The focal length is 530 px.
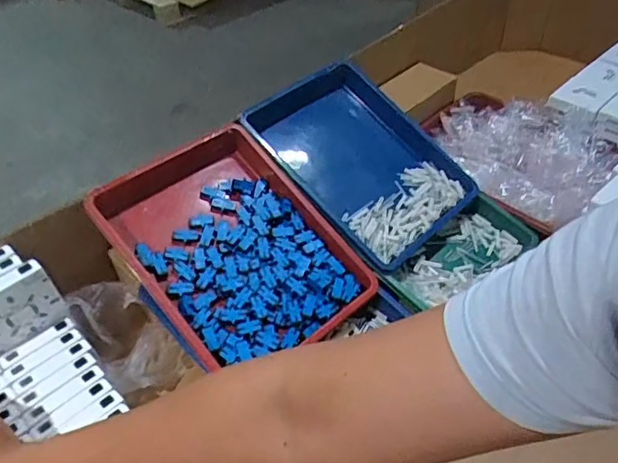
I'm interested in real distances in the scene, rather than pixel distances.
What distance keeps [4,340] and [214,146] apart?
34.2 cm

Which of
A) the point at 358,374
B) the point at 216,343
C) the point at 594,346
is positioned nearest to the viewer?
the point at 594,346

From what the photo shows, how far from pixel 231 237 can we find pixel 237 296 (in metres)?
0.080

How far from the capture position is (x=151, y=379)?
64.4cm

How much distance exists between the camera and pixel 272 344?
0.642 meters

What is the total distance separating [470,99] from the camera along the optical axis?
3.222ft

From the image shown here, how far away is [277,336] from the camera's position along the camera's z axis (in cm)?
65.0

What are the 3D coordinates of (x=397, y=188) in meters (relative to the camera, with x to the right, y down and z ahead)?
(0.134, -0.065, 0.799)

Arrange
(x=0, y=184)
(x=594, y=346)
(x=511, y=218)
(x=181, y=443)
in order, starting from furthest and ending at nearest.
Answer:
1. (x=0, y=184)
2. (x=511, y=218)
3. (x=181, y=443)
4. (x=594, y=346)

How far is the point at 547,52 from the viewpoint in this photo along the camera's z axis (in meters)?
1.400

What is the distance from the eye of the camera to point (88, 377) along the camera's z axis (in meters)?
0.602

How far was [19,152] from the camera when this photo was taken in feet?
6.735

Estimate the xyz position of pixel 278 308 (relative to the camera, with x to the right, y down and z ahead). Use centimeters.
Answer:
(-3.7, 9.6, 66.5)

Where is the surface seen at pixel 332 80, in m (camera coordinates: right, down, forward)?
(0.036, -0.236, 0.831)

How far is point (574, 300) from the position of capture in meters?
0.245

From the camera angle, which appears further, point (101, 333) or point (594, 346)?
point (101, 333)

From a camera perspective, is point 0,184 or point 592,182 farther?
point 0,184

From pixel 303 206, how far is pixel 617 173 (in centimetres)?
45.8

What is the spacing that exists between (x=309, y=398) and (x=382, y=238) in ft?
1.410

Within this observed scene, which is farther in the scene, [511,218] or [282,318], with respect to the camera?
[511,218]

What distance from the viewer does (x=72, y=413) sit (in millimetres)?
572

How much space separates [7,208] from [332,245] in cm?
186.7

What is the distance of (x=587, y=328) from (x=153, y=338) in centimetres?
58.1
